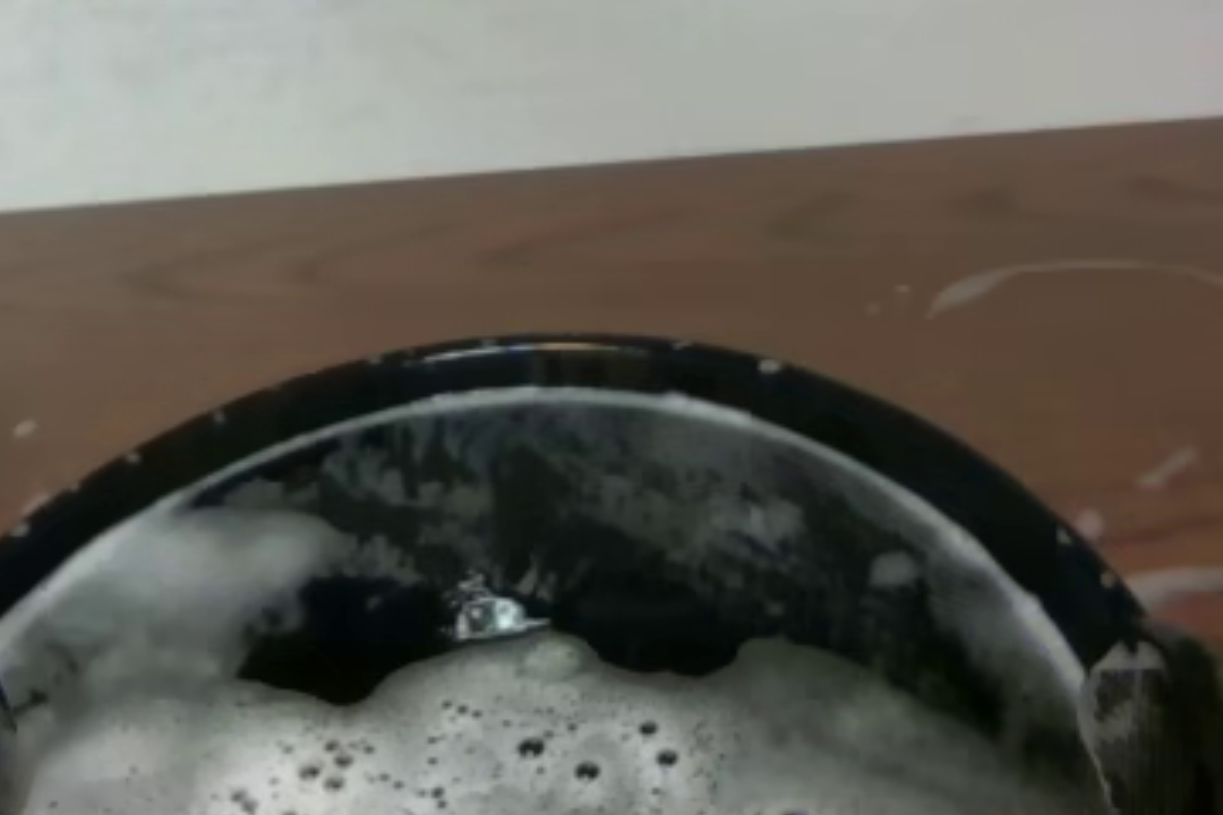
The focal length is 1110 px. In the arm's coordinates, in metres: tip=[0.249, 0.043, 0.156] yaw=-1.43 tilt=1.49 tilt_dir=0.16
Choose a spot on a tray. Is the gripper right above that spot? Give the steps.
Tray: pixel (569, 358)
Going straight down, the gripper lands: below the image
Error right in the image ≈ -0.007 m
Error up in the image ≈ 0.296 m
Image right, in the arm's axes = (cos(yaw), sin(yaw)) = (cos(-1.43), sin(-1.43)) = (0.140, -0.990)
Image up, in the arm's axes = (-sin(yaw), cos(yaw)) = (0.990, 0.140)
Move = error right · image right + error up · image up = -0.007 · (0.140, -0.990) + 0.296 · (0.990, 0.140) = (0.292, 0.048) m
New position = tip + move = (0.249, 0.043) + (0.292, 0.048) = (0.541, 0.091) m
Length of the move = √(0.292² + 0.048²) = 0.296 m
Lined up (within 0.02 m)? 0.296 ≥ 0.02, so no
